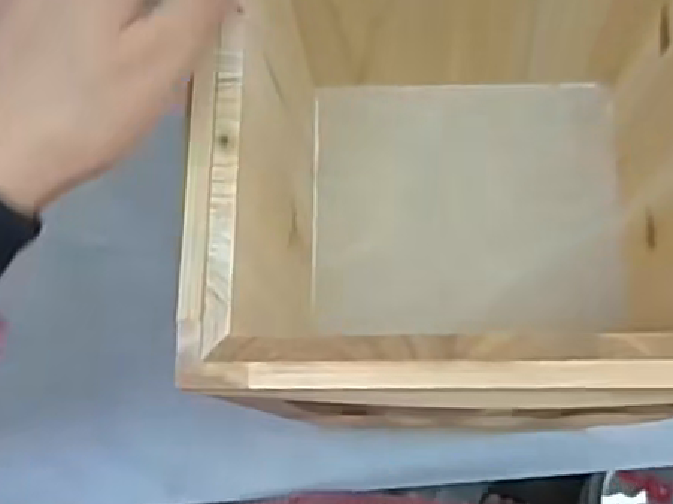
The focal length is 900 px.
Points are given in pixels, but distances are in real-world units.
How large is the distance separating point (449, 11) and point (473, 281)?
156 mm

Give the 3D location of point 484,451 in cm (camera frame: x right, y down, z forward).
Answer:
(11.1, 14.7, 68.1)

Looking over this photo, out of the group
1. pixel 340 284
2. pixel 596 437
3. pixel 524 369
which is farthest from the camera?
pixel 596 437

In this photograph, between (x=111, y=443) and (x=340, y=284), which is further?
(x=111, y=443)

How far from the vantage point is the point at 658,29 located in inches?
18.10

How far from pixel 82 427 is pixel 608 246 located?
40.9 centimetres

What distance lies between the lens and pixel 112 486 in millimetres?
687

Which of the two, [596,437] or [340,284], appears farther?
[596,437]

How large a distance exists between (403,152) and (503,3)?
4.46 inches

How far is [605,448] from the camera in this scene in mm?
663

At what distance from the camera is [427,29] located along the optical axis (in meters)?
0.497

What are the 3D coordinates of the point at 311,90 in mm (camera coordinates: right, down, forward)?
(-15, -101, 552)

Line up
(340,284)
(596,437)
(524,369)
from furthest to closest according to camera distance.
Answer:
(596,437)
(340,284)
(524,369)

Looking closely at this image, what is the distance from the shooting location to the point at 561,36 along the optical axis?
1.650ft

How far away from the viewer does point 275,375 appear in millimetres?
316

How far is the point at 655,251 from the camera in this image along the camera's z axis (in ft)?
1.543

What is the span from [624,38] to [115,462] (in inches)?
18.55

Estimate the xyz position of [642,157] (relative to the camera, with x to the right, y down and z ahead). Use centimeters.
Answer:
(16.9, -5.3, 48.8)

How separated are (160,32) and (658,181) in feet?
0.923

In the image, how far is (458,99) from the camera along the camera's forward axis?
1.804ft

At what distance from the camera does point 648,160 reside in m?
0.479

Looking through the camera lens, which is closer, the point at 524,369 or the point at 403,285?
the point at 524,369

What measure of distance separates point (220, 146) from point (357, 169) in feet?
0.703
